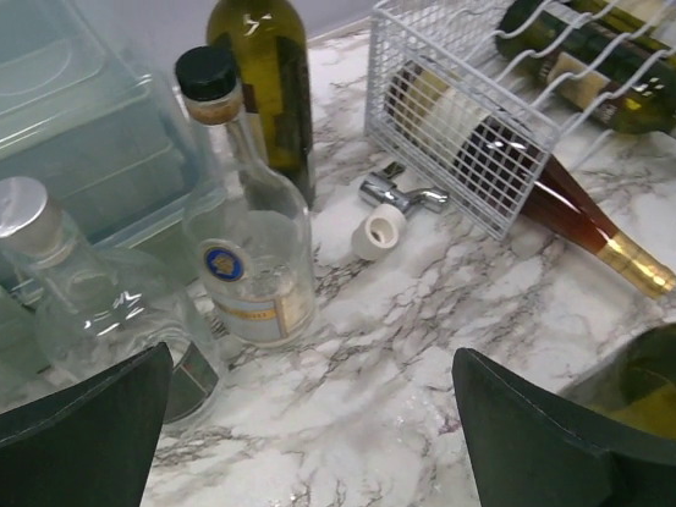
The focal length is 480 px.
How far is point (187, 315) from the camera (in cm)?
30.9
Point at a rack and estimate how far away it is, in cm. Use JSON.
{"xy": [435, 45], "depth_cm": 39.5}
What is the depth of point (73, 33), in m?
0.309
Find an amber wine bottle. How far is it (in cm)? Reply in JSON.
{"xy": [455, 131], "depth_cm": 45.5}
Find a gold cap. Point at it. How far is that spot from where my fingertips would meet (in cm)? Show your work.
Where the fingertips would meet: at (311, 359), depth ~ 14.9 cm
Gold cap: at (624, 255), depth ~ 41.8 cm
Forward = object depth - fingertip depth = 41.8 - 14.9 = 26.9 cm
Right of the fingertips ~ 26.3 cm
Down from the fingertips ~ -5.7 cm
Distance = sqrt(forward**2 + right**2 + down**2) = sqrt(26.9**2 + 26.3**2 + (-5.7)**2) = 38.0 cm
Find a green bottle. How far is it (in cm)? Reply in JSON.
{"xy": [650, 106], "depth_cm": 49.1}
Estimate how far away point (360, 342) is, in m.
0.431
